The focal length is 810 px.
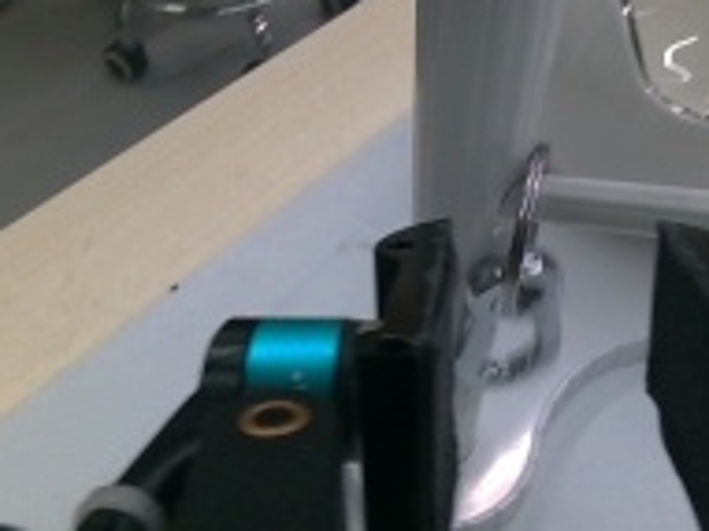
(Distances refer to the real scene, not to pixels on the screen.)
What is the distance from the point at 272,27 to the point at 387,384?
133.6 centimetres

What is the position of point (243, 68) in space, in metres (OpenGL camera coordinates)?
(-0.170, 0.309, -1.299)

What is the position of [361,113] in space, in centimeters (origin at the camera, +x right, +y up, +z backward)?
(0.4, 6.6, -35.4)

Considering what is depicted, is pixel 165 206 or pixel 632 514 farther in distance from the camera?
pixel 165 206

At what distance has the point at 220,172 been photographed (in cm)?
34.0

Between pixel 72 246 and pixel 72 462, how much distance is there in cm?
9.7

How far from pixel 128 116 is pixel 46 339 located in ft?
3.344

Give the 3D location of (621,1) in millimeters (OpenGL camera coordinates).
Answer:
(72, 72, -209)

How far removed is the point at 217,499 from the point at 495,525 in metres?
0.186

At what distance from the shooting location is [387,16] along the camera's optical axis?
392 mm

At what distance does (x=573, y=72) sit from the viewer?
0.224m

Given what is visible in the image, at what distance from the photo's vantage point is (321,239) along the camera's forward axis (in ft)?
0.973

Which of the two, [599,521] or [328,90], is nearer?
[599,521]

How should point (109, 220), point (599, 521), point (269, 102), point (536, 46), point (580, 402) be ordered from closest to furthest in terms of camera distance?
point (536, 46)
point (599, 521)
point (580, 402)
point (109, 220)
point (269, 102)

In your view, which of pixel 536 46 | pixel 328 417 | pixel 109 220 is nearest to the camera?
pixel 328 417

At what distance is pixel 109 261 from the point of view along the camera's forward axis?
31.6 centimetres

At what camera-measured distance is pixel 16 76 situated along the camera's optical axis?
131.6 centimetres

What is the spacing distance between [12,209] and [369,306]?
3.313ft

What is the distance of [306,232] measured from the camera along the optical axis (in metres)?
0.299

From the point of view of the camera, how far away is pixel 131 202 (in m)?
0.333

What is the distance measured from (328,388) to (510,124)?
5.6 centimetres

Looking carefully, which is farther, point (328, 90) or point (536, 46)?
point (328, 90)

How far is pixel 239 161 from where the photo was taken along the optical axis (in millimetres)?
343
